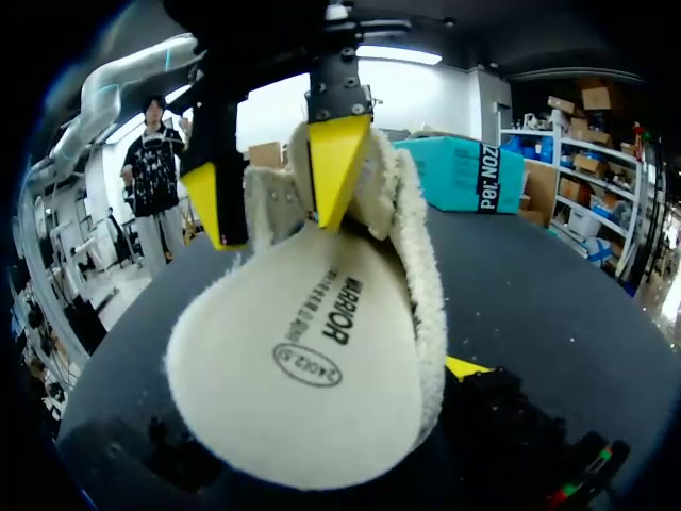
How far into the scene is point x=384, y=81, counting from the camera (centimetres)? Return JSON. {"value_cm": 240.4}
Which is further into the scene, point x=509, y=166 or point x=241, y=141? Return JSON. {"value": "point x=241, y=141"}
If you stretched a string from point x=448, y=447 straight to point x=509, y=166, how long would it be (centimetres)? Return JSON. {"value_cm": 50.0}
How far is point x=540, y=201 from where the picture was taken (centimetres)? Return JSON. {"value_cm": 141.3}
Is point x=535, y=281 farther from the camera than point x=403, y=310? Return JSON. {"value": true}
How far is point x=535, y=281 located from point x=403, y=310 (centimetres)? Return JSON. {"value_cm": 19.5}
What's the depth to point x=448, y=447 (centimetres)? Return JSON. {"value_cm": 6.7}
